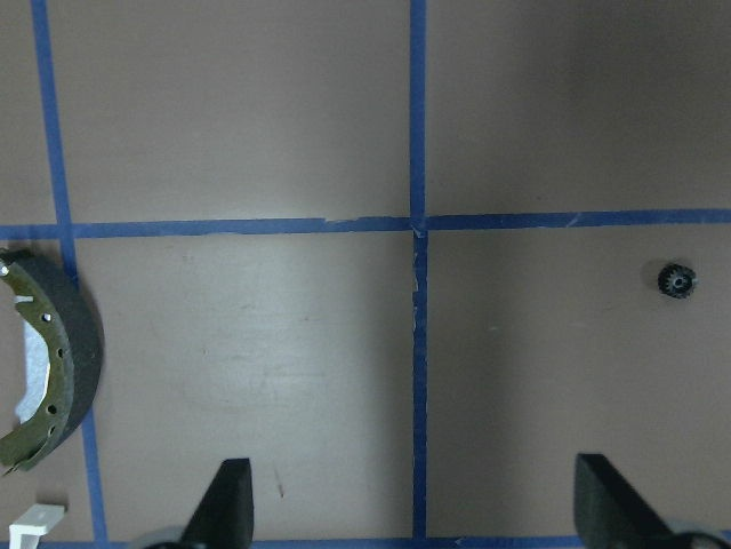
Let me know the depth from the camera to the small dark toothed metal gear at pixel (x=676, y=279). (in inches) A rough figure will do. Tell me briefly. It's roughly 14 inches from the lens.
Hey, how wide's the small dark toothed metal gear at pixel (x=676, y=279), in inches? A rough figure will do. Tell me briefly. My estimate is 1 inch.
